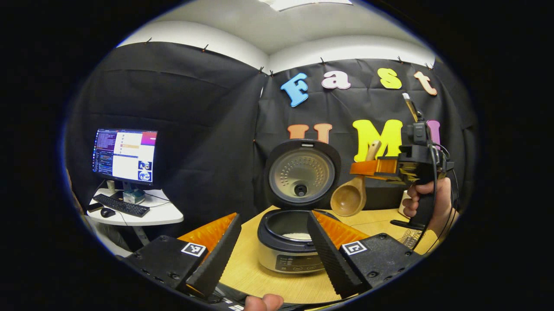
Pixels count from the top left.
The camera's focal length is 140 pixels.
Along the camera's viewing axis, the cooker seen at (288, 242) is 22.5 cm out.
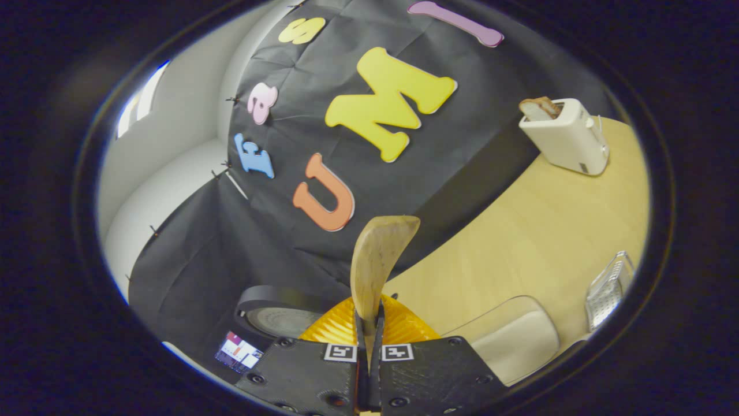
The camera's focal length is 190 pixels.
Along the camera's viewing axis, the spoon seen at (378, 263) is 10.1 cm out.
